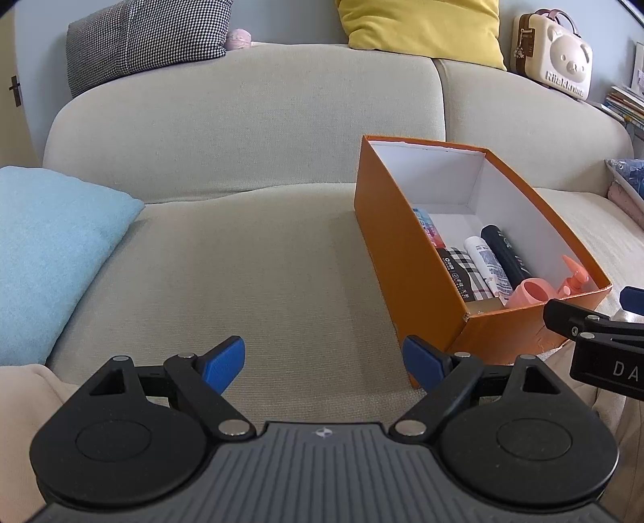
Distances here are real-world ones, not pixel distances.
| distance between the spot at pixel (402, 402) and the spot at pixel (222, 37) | 68 centimetres |
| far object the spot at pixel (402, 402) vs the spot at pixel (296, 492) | the spot at pixel (402, 402) |
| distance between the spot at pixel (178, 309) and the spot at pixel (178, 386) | 28 centimetres |
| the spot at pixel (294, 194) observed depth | 50 centimetres |
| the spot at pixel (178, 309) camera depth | 32 centimetres |
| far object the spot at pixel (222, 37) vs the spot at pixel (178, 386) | the spot at pixel (222, 37) |
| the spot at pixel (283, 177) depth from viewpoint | 55 centimetres |
